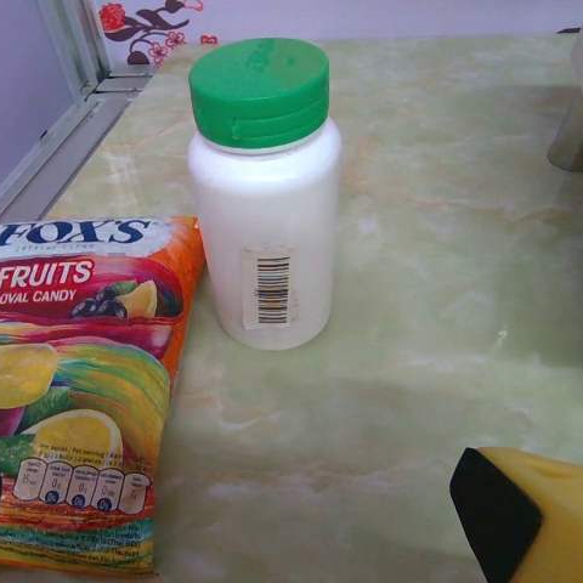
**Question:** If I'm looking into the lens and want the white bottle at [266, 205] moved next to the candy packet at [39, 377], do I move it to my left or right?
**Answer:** Right.

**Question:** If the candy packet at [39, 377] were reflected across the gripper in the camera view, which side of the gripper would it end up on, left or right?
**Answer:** Right.

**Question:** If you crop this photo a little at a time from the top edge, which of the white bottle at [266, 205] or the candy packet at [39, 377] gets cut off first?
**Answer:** The white bottle.

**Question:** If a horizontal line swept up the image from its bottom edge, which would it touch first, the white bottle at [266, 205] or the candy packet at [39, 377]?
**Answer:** The candy packet.

